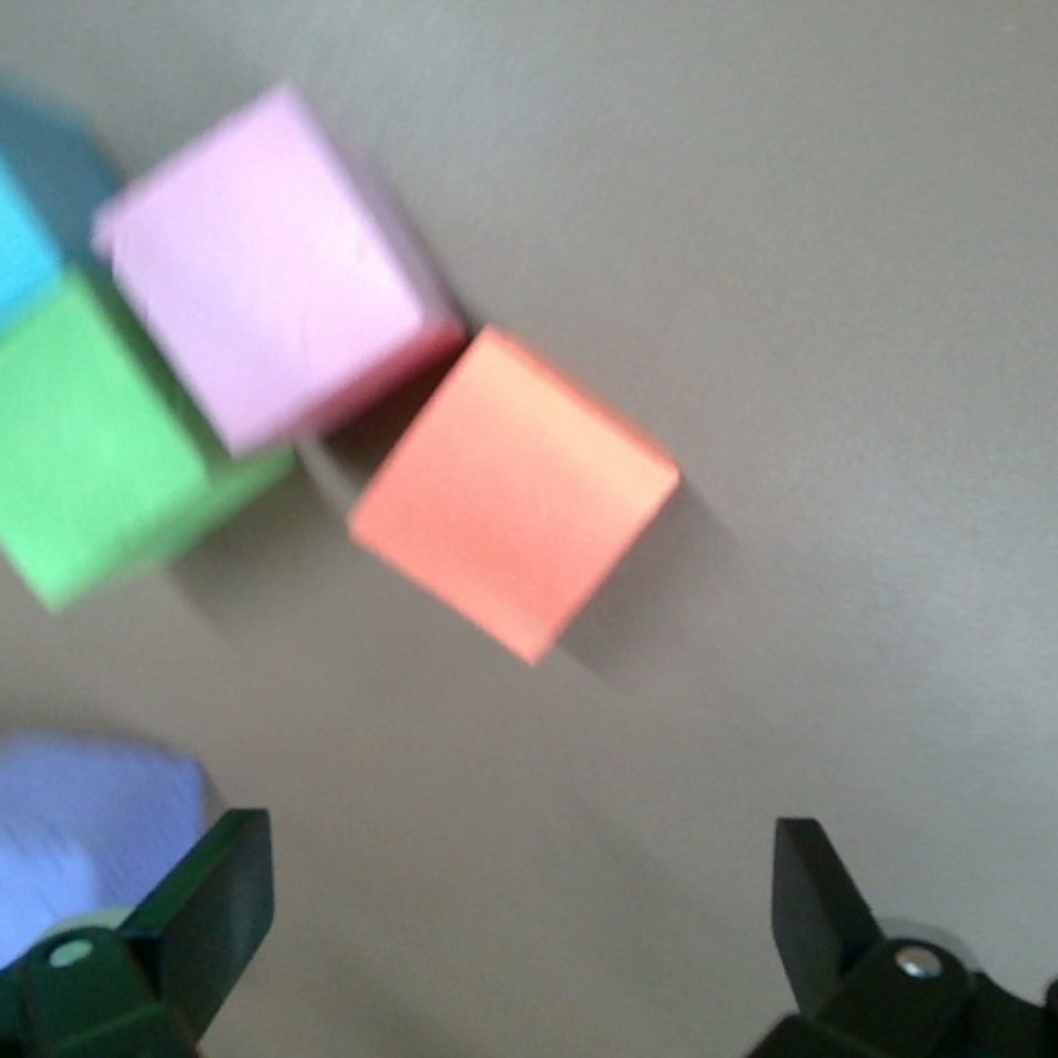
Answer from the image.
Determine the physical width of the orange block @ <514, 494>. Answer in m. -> around 0.061 meters
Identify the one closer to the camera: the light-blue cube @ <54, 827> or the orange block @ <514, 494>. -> the orange block
